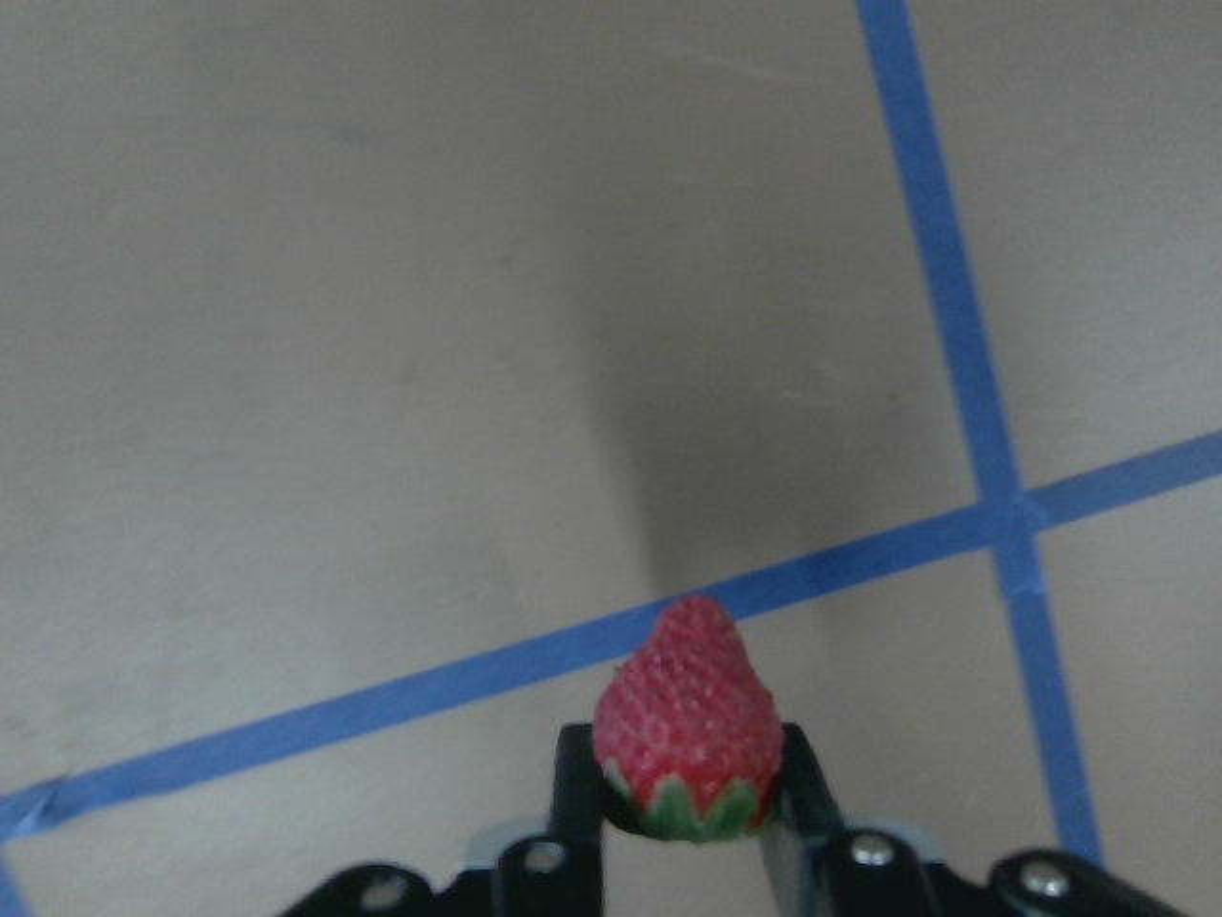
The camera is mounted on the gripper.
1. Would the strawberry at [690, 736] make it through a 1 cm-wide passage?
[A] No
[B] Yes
[A] No
